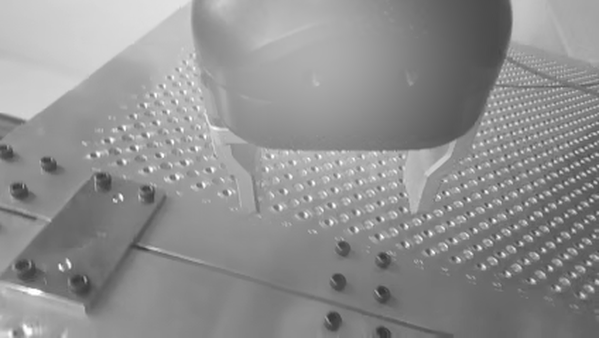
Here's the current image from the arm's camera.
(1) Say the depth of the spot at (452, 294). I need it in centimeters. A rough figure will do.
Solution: Maybe 30 centimetres.
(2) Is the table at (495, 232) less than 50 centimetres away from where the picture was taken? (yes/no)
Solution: yes
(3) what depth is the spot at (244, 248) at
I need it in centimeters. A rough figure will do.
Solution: The depth is 28 centimetres.
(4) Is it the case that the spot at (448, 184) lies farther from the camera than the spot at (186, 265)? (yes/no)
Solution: yes
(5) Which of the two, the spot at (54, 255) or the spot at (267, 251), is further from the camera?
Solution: The spot at (267, 251) lies farther out.
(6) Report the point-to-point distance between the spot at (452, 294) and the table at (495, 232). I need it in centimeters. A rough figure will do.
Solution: ~9 centimetres
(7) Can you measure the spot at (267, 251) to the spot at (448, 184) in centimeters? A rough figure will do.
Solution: It's about 20 centimetres.
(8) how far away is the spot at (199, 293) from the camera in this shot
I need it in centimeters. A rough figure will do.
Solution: Around 25 centimetres.
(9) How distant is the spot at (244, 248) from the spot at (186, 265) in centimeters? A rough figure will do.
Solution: It comes to 4 centimetres.
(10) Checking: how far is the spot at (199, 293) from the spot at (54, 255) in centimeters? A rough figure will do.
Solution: ~8 centimetres
